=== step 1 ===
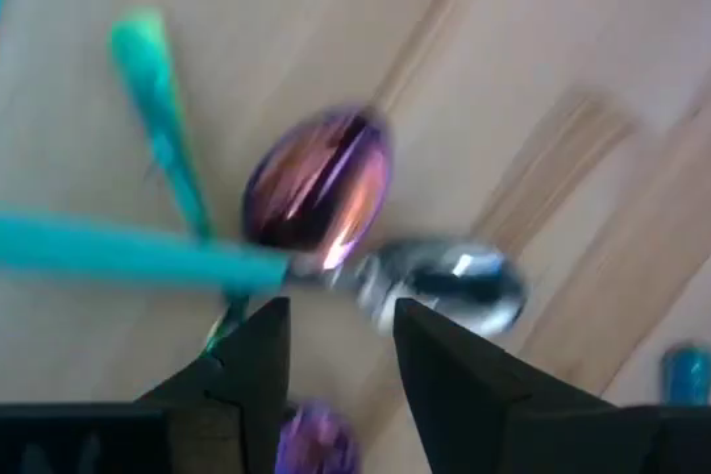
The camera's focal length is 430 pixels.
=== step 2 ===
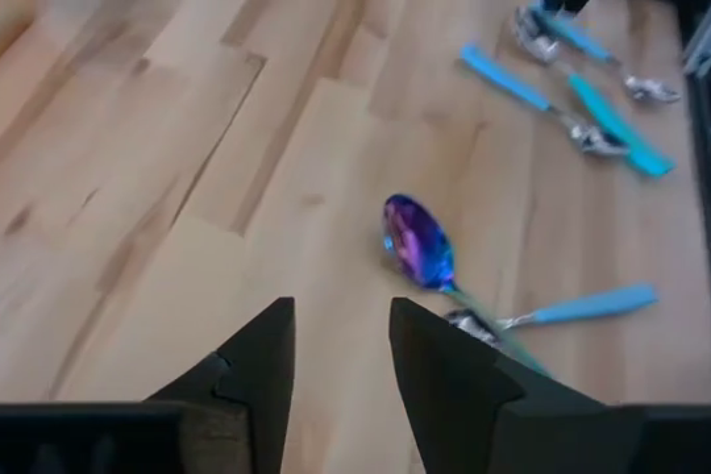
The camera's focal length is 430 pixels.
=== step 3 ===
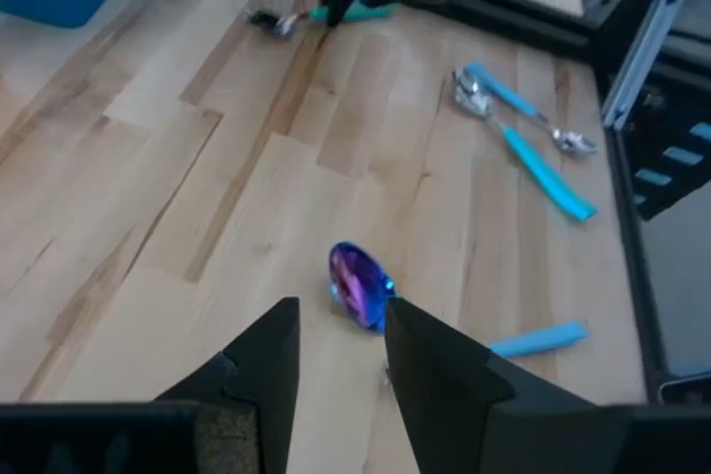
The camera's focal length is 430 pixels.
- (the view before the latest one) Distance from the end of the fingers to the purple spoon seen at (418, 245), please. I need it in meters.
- Around 0.162 metres, I'd say.
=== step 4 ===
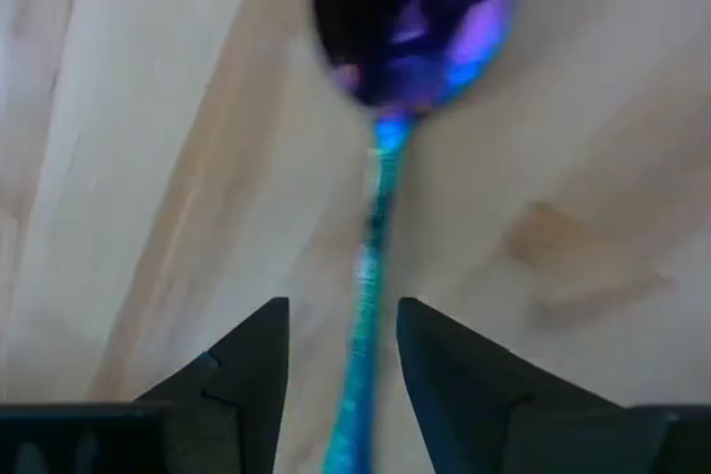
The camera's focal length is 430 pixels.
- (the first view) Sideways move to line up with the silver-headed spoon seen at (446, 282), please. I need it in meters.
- For the silver-headed spoon seen at (446, 282): 0.041 metres to the right.
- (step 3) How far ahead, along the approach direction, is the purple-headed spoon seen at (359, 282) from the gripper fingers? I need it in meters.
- I'd say 0.154 metres.
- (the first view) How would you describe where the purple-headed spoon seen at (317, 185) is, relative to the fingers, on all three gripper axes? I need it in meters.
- The fingertips need to go 0.006 metres to the left, 0.024 metres up and 0.042 metres forward.
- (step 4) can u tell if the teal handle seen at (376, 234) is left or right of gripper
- Going by the photo, right.
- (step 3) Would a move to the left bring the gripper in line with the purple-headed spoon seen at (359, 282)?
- no
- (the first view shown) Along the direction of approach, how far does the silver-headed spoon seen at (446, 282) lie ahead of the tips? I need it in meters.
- 0.043 metres in the pointing direction.
